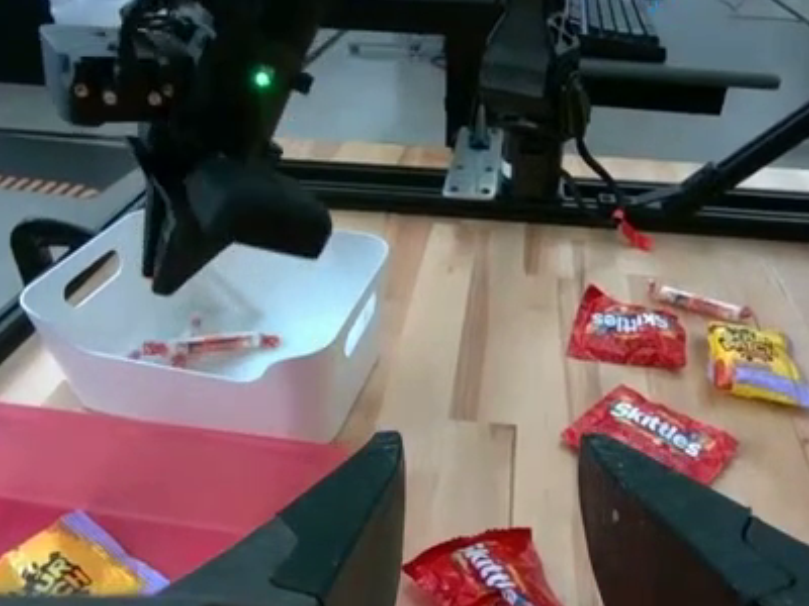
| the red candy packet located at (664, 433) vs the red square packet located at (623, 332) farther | red square packet |
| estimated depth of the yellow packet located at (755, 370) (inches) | 17.3 |
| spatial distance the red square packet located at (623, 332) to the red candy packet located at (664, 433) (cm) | 9.6 |
